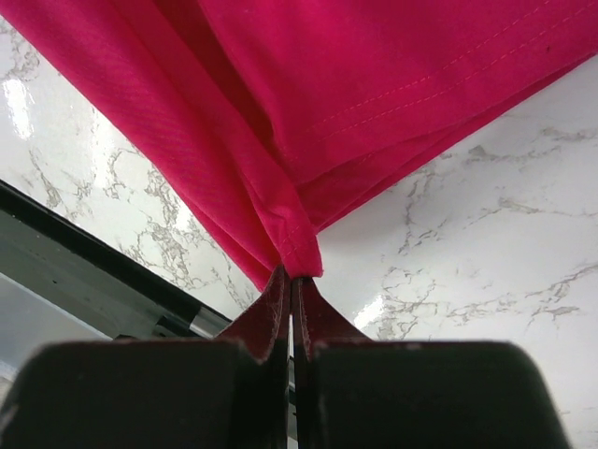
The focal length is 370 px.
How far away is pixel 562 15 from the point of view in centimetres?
10.8

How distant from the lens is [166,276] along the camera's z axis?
0.28m

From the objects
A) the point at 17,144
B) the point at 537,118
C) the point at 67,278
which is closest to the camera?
the point at 537,118

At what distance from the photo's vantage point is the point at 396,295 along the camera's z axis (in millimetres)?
210

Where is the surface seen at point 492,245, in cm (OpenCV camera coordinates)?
(9.1, 0.9, 16.9)

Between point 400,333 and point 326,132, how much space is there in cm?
14.2

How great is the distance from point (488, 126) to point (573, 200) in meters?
0.05

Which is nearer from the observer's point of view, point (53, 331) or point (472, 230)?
point (472, 230)

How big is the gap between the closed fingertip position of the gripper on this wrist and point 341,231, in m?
0.06

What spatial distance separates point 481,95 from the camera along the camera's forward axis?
124mm

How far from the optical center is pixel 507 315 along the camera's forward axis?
19.1cm

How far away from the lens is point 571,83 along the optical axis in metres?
0.12

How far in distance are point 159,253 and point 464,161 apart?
0.694 ft

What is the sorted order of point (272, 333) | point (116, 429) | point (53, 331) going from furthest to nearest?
point (53, 331)
point (272, 333)
point (116, 429)

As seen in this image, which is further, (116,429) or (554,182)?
(554,182)

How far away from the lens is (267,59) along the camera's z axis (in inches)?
5.50

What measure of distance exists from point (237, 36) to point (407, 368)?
0.456 ft

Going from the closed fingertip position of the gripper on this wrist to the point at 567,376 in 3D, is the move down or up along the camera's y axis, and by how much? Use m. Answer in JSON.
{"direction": "down", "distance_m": 0.064}

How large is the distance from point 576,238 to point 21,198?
36.8cm

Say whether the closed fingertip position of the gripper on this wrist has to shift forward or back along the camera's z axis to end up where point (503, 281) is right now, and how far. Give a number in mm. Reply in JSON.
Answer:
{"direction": "forward", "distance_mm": 30}

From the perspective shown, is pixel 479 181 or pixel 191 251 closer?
pixel 479 181

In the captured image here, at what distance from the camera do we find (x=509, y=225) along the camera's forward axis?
160mm

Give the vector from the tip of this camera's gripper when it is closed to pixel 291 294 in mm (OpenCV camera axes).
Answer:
(0, 1, -34)

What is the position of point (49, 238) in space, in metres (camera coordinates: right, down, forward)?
(-0.212, 0.012, 0.310)

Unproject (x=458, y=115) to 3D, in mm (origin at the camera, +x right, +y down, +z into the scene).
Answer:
(57, -39, 129)

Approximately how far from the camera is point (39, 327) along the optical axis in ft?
1.47
